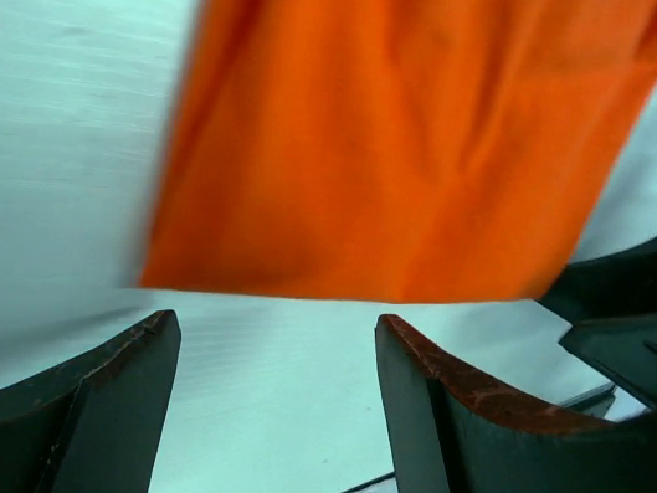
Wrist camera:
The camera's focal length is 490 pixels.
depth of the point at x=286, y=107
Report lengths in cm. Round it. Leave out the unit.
14

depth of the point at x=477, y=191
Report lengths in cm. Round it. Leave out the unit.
21

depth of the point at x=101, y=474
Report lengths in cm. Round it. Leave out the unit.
9

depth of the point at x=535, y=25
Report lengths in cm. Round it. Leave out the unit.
18

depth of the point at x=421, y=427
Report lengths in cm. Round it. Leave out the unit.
10

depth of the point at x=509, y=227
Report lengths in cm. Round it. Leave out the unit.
23

